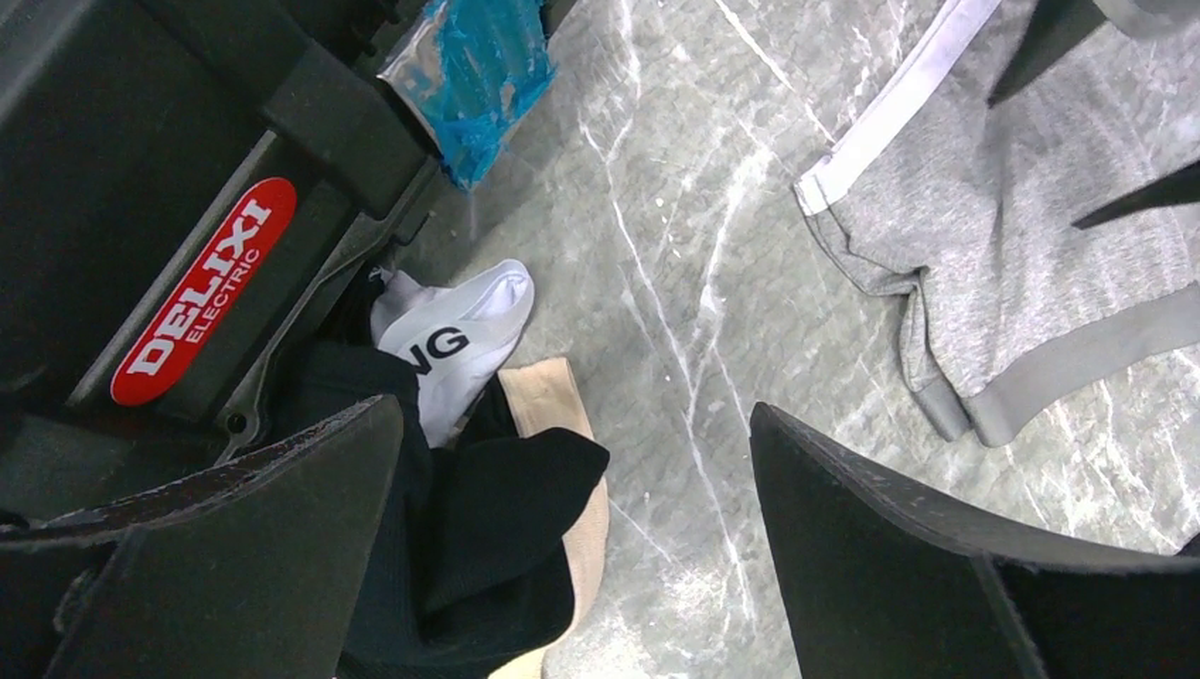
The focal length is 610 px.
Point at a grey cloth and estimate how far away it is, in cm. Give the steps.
Location: (1047, 303)
Opposite edges: (960, 60), (1144, 357)
Size in pixels = sqrt((1144 - 960)^2 + (357 - 60)^2) = 349 px
Physical size: about 19.6 cm
Distance = focal length * physical size / size in pixels = 610 * 19.6 / 349 = 34.3 cm
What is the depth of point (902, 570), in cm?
7.5
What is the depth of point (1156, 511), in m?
0.330
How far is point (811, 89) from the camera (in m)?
0.344
